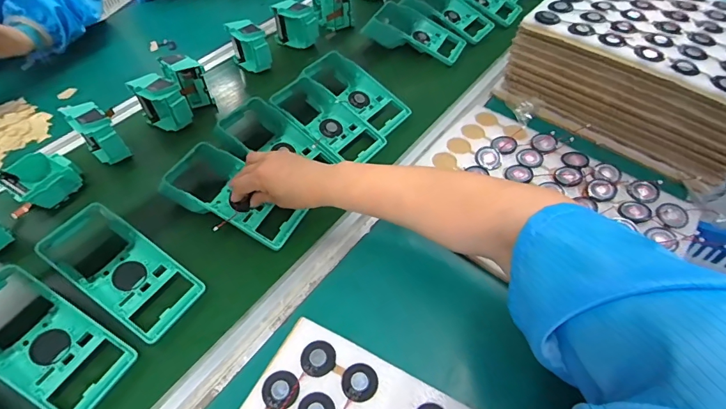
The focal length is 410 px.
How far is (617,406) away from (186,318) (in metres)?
0.40

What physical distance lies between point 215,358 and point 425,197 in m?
0.27

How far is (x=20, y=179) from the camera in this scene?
1.788ft

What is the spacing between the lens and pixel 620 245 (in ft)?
0.94

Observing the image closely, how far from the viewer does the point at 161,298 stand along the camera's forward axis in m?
0.45

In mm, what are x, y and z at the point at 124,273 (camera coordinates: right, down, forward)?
(-272, 78, 461)

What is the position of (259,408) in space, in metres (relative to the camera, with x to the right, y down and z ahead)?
(-0.095, 0.189, 0.374)

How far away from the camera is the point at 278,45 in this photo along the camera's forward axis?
2.629 ft

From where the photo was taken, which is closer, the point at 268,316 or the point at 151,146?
the point at 268,316

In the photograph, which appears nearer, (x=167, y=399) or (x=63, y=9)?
(x=167, y=399)

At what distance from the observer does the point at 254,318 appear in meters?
0.44

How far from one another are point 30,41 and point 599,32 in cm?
90.0

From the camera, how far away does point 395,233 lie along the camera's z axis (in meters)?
0.51

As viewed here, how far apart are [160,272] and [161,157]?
0.791 ft

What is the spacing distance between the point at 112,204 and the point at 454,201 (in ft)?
1.60

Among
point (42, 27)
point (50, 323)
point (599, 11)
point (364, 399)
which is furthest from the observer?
point (42, 27)

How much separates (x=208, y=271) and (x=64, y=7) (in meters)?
0.60

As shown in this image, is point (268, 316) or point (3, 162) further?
point (3, 162)

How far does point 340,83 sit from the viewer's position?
70.8 cm

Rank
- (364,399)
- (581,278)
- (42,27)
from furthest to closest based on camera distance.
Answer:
(42,27) → (364,399) → (581,278)

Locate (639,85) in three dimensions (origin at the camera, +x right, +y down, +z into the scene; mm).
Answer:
(363, -156, 532)

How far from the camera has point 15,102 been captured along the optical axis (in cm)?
68.7

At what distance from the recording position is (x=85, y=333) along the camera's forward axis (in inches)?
16.44
